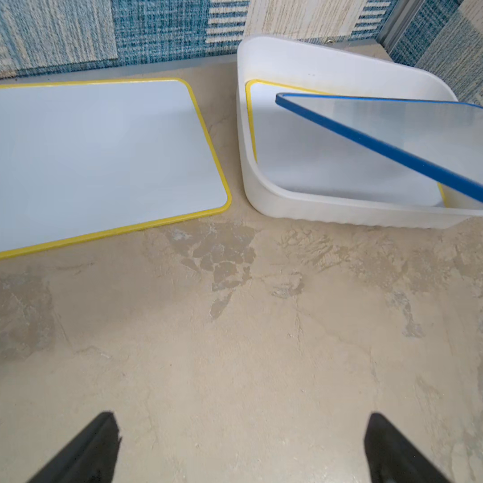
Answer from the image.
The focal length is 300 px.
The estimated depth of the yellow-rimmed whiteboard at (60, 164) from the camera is 335 mm.
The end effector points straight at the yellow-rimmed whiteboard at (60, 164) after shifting 206 mm to the left and 25 mm up.
